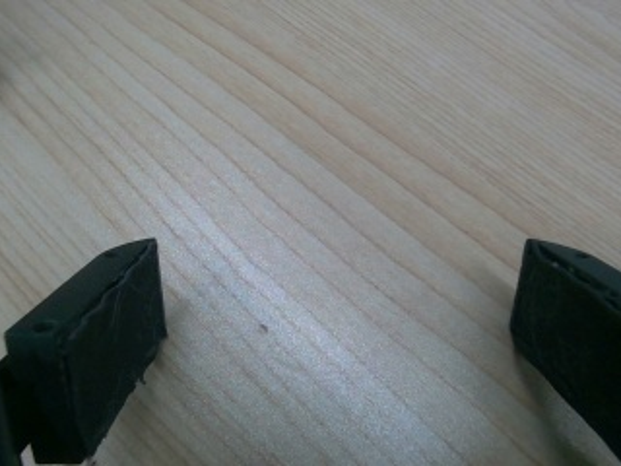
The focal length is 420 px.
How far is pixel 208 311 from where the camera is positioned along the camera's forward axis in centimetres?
10.2

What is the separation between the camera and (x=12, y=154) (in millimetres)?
124

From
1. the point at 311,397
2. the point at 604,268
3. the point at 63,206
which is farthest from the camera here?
the point at 63,206

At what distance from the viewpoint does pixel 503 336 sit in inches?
3.95

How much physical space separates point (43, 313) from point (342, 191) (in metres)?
0.08

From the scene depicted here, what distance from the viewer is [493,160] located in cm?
12.5

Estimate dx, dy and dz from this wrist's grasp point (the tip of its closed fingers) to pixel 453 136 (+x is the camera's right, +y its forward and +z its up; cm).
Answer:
(3.7, 1.6, 3.6)

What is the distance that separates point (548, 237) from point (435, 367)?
4.8 centimetres

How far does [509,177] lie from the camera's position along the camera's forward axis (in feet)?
0.40

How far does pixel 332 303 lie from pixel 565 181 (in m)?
0.08

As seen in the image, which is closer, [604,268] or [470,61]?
[604,268]

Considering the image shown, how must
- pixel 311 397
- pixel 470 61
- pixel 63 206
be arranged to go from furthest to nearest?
pixel 470 61 → pixel 63 206 → pixel 311 397

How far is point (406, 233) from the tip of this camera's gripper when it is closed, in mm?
20

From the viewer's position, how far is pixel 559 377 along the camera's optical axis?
0.246 feet

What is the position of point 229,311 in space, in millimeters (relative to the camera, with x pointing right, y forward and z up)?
(-20, 102, -19)

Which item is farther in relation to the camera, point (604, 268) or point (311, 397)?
point (311, 397)

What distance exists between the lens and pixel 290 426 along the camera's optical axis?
3.56 inches

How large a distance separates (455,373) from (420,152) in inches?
2.50

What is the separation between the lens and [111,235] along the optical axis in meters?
0.11

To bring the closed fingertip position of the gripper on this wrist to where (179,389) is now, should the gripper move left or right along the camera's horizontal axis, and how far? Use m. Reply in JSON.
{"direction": "left", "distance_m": 0.036}

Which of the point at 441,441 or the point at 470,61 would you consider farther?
the point at 470,61

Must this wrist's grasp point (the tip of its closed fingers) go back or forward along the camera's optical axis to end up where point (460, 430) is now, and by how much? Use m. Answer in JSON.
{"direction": "back", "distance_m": 0.022}

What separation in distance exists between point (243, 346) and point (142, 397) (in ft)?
0.08

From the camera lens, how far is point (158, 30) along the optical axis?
0.496ft

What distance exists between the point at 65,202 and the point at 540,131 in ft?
0.47

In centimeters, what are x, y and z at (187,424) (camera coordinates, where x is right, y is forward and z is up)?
(-2.7, 9.0, -4.1)

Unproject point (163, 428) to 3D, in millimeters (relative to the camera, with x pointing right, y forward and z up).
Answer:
(-31, 90, -42)
